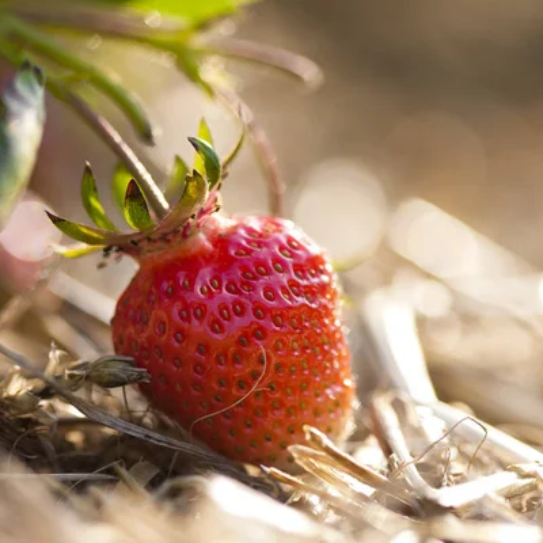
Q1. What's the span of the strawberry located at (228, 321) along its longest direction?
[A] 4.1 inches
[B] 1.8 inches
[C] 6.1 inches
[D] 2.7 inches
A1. B

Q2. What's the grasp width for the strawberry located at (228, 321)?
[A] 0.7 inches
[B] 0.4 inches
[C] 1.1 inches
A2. C

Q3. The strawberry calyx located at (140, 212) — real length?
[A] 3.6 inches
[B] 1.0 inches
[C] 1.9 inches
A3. B

